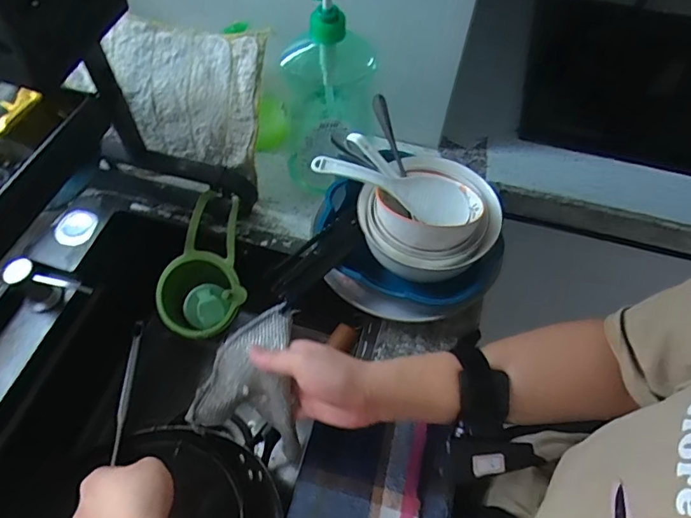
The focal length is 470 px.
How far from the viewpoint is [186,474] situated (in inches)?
23.83

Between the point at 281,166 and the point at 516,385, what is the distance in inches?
16.83

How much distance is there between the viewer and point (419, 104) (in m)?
0.811

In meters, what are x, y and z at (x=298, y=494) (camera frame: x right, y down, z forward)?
(-0.046, 0.226, 0.451)

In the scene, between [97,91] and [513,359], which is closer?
[513,359]

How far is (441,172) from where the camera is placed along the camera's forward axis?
1.771 ft

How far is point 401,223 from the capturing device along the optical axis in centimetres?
46.1

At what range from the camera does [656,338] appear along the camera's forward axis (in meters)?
0.296

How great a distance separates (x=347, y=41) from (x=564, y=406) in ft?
1.285

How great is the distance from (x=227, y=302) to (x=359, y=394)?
31.4cm

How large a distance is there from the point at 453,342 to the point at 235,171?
32.8cm

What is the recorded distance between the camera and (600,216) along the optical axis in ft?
2.111

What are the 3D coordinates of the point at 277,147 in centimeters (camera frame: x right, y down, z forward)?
(-9.7, -15.8, 66.2)

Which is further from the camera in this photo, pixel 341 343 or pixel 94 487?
pixel 341 343

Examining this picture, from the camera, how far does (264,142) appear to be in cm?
67.9

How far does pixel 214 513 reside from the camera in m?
0.589

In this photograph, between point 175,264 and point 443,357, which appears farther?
point 175,264

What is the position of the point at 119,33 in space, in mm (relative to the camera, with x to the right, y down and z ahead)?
(-249, -249, 518)

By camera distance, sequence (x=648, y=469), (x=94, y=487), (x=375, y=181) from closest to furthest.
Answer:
1. (x=648, y=469)
2. (x=94, y=487)
3. (x=375, y=181)

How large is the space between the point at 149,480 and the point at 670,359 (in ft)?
1.133

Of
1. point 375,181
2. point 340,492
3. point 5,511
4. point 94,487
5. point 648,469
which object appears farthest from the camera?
point 5,511

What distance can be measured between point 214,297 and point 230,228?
9.6 cm

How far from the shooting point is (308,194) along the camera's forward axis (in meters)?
0.630
